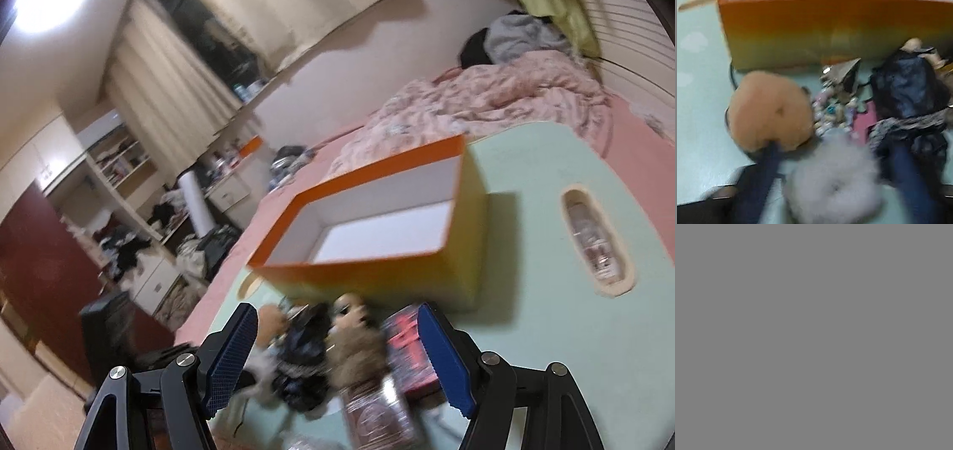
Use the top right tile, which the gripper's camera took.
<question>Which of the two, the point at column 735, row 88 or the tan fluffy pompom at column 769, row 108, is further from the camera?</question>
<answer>the point at column 735, row 88</answer>
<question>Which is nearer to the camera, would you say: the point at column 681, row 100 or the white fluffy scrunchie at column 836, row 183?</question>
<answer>the white fluffy scrunchie at column 836, row 183</answer>
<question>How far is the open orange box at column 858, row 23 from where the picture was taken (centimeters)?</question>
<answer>15.6 cm</answer>
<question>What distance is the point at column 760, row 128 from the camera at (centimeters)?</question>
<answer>13.4 cm</answer>
